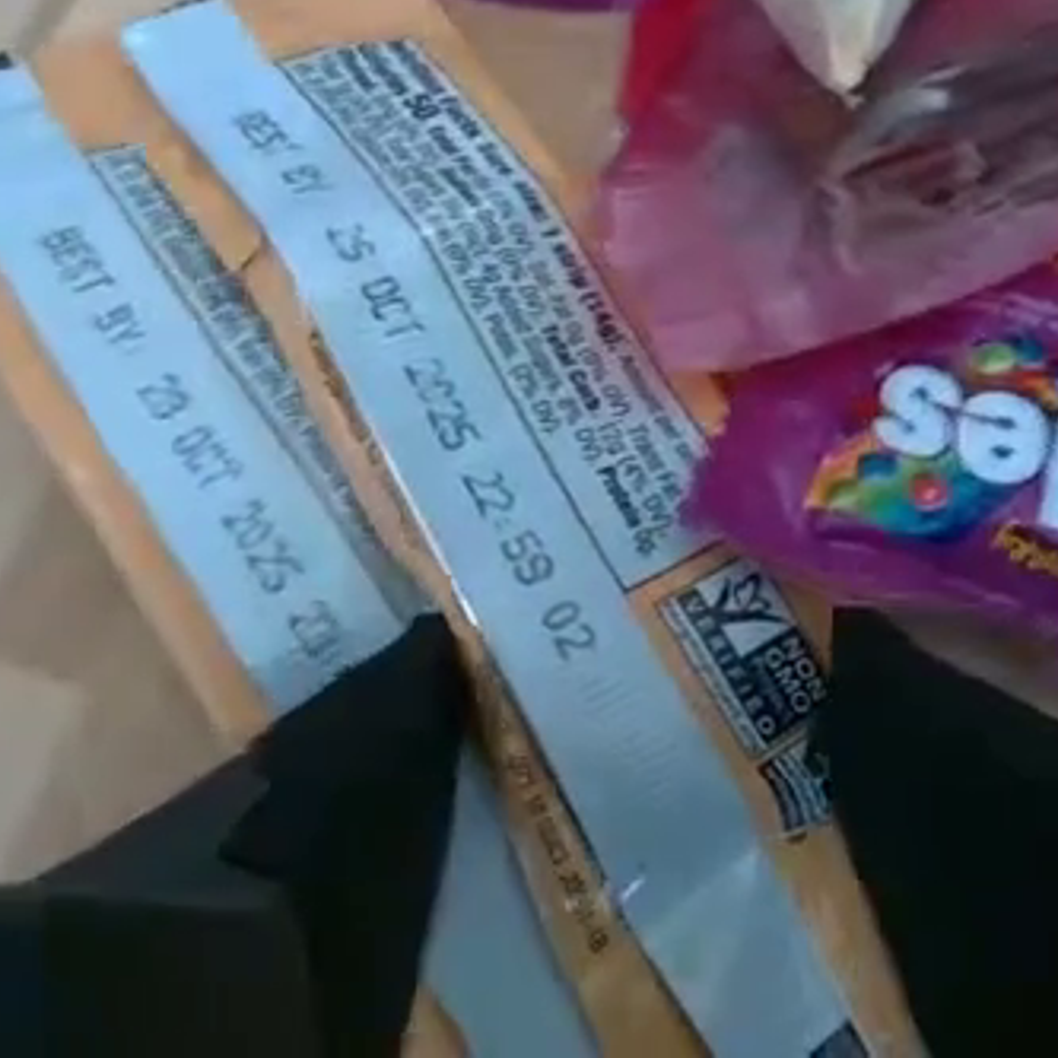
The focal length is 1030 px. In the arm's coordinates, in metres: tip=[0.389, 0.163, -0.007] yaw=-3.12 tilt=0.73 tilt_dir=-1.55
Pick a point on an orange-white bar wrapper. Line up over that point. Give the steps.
Orange-white bar wrapper: at (459, 519)
Spot straight below the gripper: (646, 663)
Gap right in the picture ≈ -0.020 m
Gap up in the picture ≈ 0.012 m
Picture right, in the arm's axes = (cos(yaw), sin(yaw)) = (cos(-3.12), sin(-3.12)) = (-1.000, -0.022)
Picture up, in the arm's axes = (-sin(yaw), cos(yaw)) = (0.022, -1.000)
Move = gap right × picture right + gap up × picture up = -0.020 × (-1.000, -0.022) + 0.012 × (0.022, -1.000) = (0.020, -0.012) m
Target = tip + move = (0.389, 0.163) + (0.020, -0.012) = (0.409, 0.151) m
Distance to move = √(0.020² + (-0.012)²) = 0.023 m
Lined up already (within 0.02 m)? 0.023 ≥ 0.02, so no
